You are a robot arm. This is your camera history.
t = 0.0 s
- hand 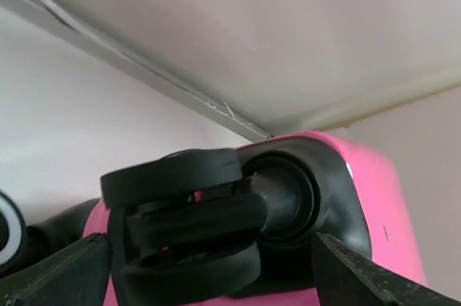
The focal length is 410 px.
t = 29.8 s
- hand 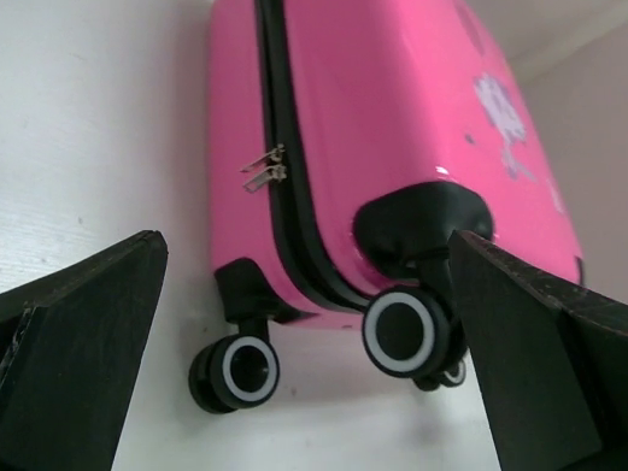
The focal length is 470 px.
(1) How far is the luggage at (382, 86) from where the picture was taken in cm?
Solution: That's 33.0 centimetres.
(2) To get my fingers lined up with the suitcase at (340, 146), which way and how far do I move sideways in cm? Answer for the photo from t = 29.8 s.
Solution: Something like 1.7 centimetres right.
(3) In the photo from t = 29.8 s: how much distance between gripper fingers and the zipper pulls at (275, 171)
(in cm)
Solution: About 22.4 centimetres from the zipper pulls at (275, 171).
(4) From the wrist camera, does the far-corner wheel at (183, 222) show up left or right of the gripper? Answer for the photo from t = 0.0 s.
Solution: left
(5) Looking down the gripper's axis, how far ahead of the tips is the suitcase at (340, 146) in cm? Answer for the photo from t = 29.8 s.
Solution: Approximately 15.5 centimetres.
